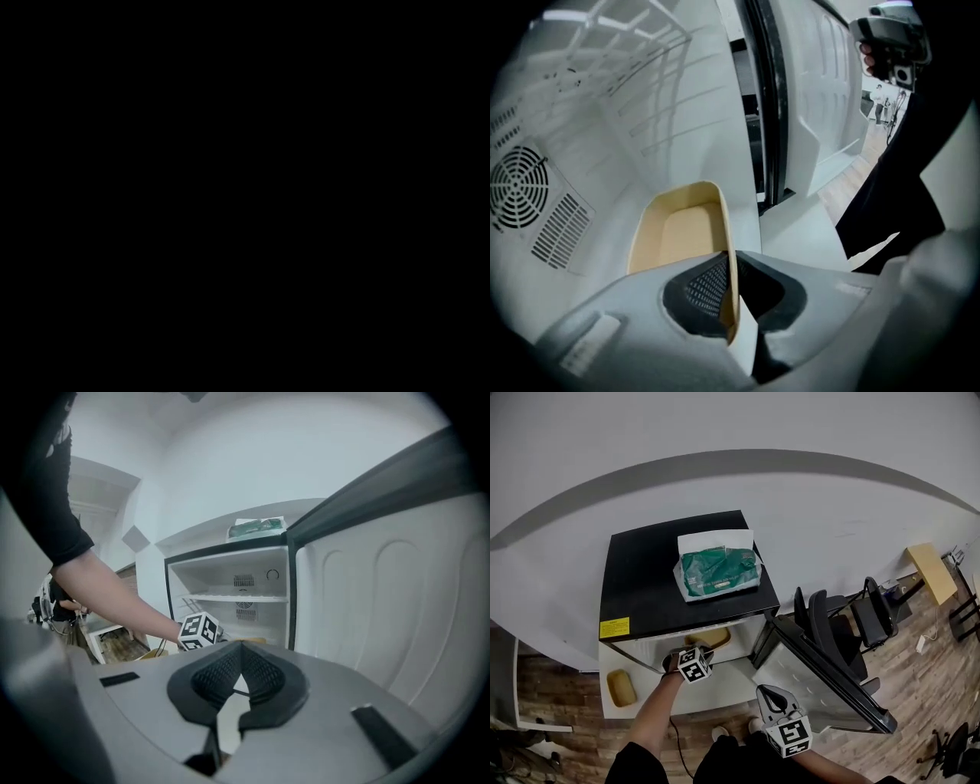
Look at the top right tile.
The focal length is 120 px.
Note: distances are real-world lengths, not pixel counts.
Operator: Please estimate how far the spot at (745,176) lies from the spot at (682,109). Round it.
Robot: 6 inches
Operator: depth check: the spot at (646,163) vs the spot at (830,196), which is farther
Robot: The spot at (830,196)
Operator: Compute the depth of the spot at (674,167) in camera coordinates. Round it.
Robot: 8 inches
